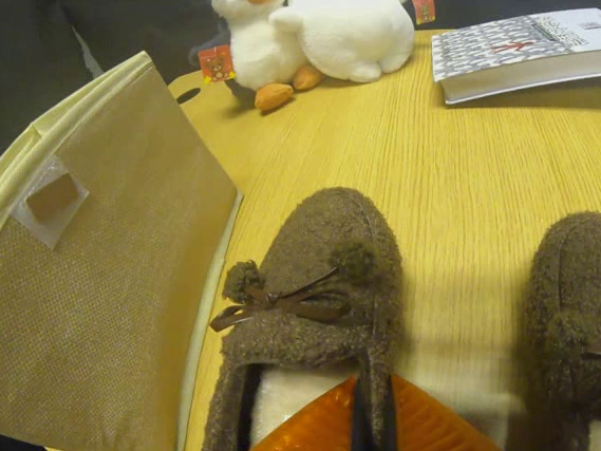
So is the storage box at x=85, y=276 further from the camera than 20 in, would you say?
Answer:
no
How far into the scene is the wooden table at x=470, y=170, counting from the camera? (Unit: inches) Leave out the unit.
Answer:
9.9
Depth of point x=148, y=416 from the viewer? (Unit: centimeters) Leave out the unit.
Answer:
17.4
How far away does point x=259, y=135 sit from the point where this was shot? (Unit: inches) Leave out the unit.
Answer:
16.0
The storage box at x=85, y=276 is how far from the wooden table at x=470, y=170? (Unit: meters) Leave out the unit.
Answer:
0.282
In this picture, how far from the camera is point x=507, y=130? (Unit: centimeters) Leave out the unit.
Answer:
26.0
